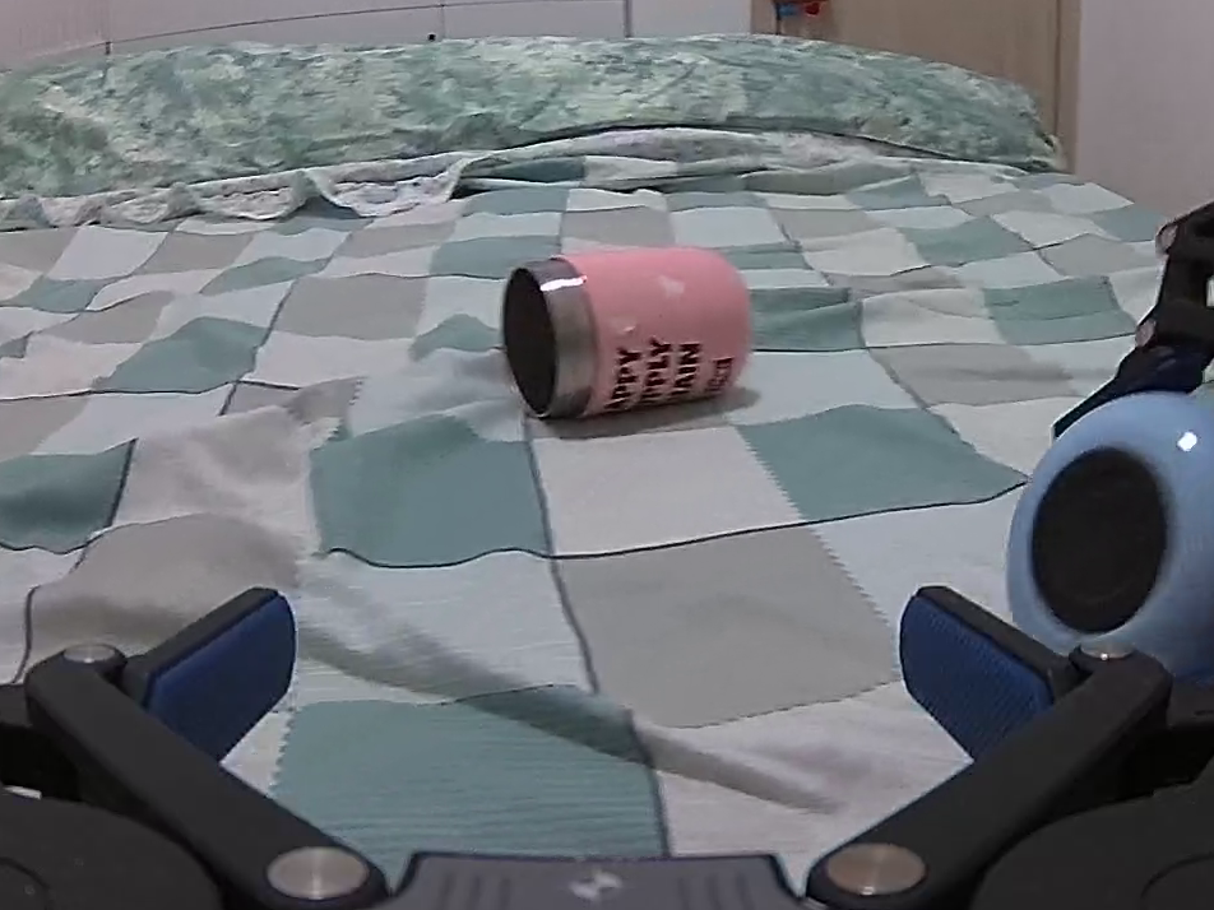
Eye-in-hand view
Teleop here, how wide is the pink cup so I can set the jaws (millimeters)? Approximately 78 millimetres
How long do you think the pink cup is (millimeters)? Approximately 128 millimetres
